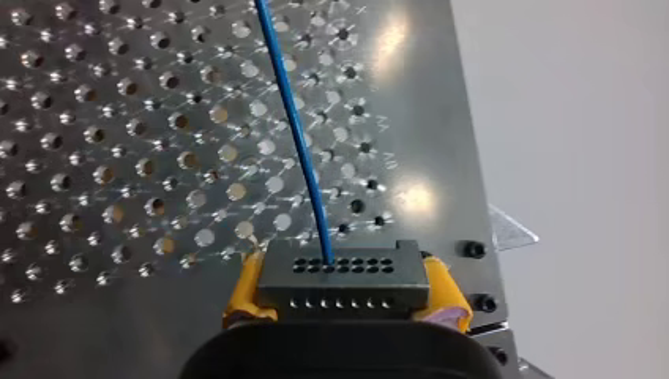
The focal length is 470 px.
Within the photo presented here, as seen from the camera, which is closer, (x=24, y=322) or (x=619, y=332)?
(x=24, y=322)

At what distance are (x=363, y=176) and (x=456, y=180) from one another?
51 millimetres

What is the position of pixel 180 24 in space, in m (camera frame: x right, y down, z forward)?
(-0.077, -0.088, 0.236)

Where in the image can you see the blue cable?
(297, 138)

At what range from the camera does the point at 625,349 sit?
307mm

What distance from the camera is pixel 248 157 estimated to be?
242 mm

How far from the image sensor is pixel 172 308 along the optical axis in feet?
0.781

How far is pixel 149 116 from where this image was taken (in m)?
0.235

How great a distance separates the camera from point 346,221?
0.250m

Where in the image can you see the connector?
[343, 275]

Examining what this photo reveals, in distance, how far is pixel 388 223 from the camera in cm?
25.3

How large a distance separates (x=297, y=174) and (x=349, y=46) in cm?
7.2

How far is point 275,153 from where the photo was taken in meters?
0.244

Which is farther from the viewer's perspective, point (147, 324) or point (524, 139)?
point (524, 139)

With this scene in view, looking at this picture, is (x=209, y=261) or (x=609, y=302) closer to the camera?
(x=209, y=261)

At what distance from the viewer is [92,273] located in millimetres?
233

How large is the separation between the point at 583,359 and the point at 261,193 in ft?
0.749

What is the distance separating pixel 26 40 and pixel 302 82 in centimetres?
13.2

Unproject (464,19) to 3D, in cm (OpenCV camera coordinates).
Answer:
(7.2, -10.3, 26.8)
